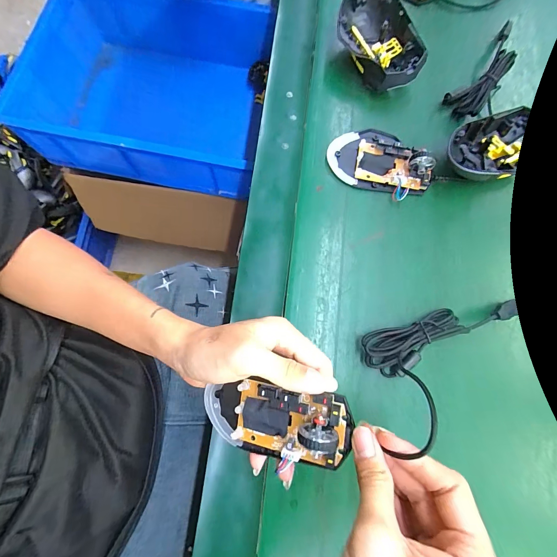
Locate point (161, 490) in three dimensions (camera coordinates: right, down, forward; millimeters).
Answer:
(-131, 236, 336)

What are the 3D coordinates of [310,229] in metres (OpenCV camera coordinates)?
(0.033, -0.051, 0.316)

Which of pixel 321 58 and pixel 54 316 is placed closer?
pixel 54 316

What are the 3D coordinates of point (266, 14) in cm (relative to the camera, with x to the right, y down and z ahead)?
(-2.5, -56.1, 64.0)

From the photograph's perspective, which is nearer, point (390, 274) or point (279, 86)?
point (390, 274)

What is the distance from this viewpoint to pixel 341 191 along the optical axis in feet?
1.060

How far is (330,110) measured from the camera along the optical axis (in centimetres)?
34.6

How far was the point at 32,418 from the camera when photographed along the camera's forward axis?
0.251m

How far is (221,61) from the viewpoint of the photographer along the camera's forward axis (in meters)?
0.788

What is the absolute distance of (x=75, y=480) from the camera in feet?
0.816

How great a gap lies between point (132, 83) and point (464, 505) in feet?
3.132

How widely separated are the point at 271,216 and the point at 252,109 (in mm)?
547

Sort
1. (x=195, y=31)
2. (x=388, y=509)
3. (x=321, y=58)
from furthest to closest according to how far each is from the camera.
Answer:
(x=195, y=31), (x=321, y=58), (x=388, y=509)

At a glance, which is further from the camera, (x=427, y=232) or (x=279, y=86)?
(x=279, y=86)

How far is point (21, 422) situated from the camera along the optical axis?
0.781ft

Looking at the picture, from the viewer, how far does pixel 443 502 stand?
165 millimetres

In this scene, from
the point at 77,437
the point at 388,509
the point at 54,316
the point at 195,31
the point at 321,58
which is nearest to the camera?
the point at 388,509

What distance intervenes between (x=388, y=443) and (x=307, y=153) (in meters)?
0.286

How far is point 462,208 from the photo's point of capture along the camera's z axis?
33.0cm

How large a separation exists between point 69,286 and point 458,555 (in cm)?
31.8

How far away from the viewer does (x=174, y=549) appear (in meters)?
0.335

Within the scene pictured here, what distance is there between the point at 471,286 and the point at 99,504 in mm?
400

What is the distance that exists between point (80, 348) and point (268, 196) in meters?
0.243
